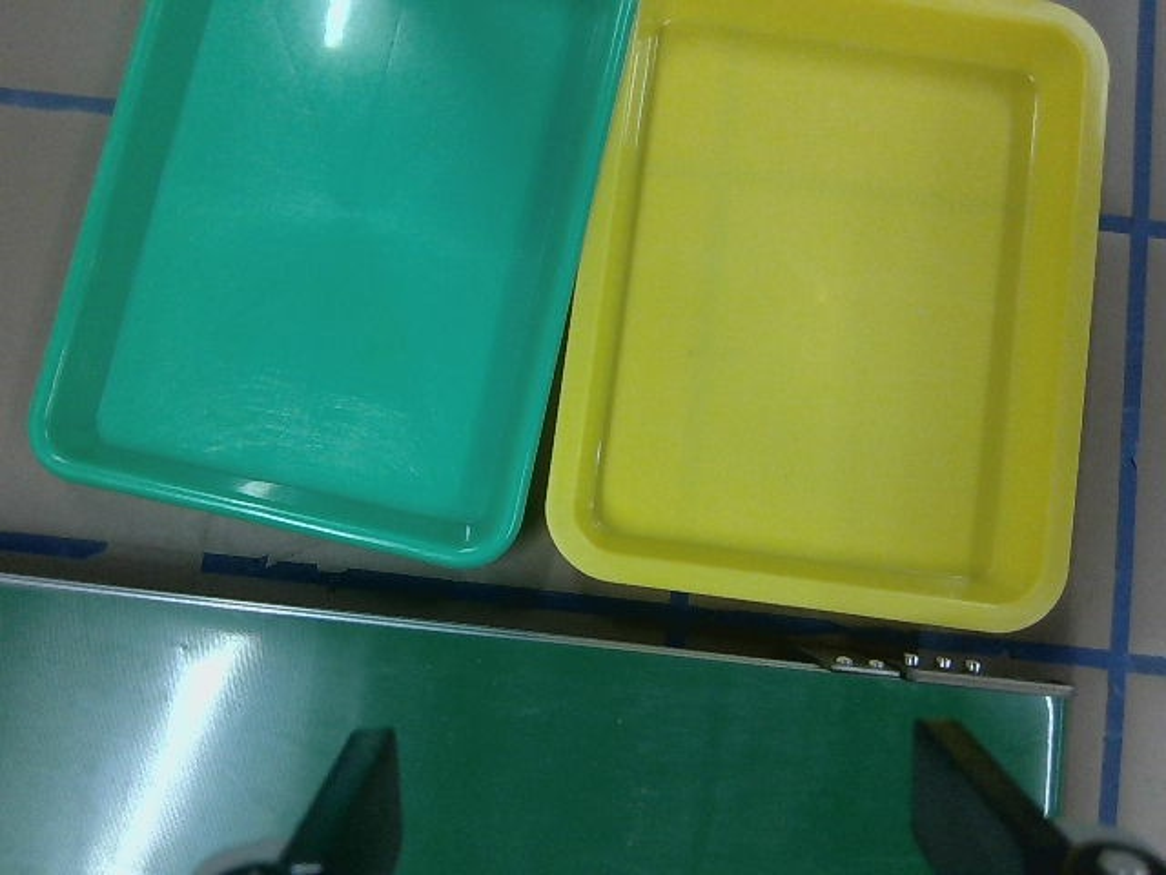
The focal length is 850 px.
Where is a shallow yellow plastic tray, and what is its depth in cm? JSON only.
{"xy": [824, 381], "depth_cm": 45.0}
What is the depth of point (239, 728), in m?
0.365
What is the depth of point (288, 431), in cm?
44.1
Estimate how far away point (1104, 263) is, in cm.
46.0
